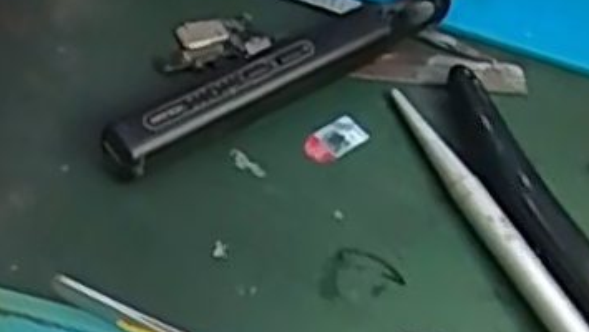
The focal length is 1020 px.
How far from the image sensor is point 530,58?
34.2cm

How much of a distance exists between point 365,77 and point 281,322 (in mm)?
95

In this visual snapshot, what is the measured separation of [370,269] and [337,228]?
0.051ft

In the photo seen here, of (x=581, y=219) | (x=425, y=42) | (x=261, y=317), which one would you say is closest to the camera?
(x=261, y=317)

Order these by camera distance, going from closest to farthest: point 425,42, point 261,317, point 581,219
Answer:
point 261,317
point 581,219
point 425,42

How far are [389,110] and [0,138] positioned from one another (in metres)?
0.116

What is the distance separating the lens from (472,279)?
0.938ft

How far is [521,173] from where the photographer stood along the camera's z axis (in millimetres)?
301

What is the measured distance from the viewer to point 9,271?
257 mm

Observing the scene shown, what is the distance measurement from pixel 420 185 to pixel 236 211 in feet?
0.184

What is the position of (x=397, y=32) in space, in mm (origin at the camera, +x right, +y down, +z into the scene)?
(31, -41, 324)

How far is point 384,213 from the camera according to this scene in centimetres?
29.4

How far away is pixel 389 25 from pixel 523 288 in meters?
0.091

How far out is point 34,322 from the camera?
246 mm

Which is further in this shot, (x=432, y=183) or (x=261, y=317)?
(x=432, y=183)

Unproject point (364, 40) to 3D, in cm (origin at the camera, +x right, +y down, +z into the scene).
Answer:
(2.1, -3.8, 31.6)

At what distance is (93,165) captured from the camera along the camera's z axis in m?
0.281

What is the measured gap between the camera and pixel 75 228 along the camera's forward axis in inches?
10.43

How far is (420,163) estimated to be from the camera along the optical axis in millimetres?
306

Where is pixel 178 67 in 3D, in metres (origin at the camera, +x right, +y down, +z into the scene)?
(-0.036, -0.030, 0.311)

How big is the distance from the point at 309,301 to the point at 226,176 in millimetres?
45

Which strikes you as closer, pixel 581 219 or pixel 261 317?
pixel 261 317
